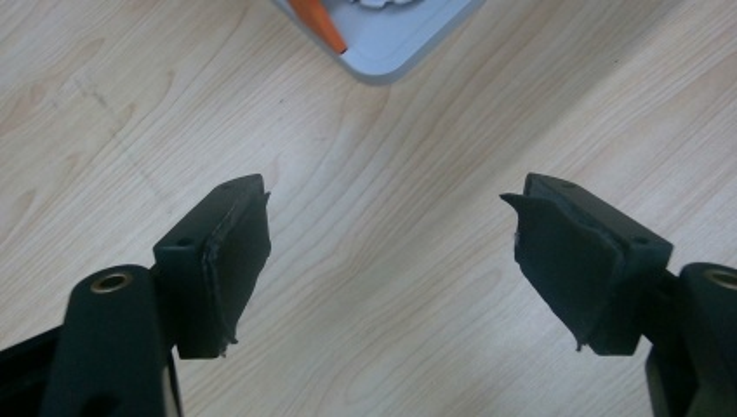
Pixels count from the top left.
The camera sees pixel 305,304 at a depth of 207 mm.
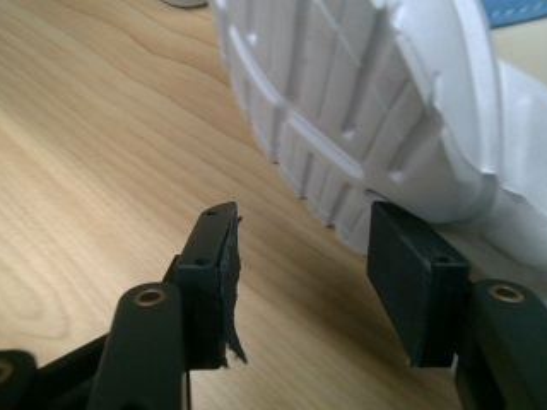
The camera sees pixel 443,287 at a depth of 69 mm.
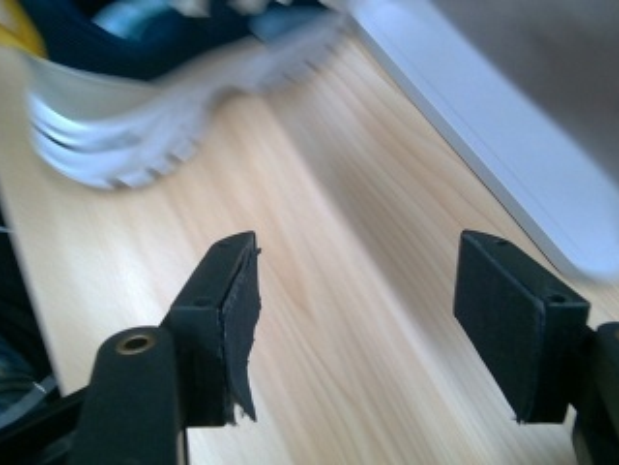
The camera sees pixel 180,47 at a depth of 220 mm.
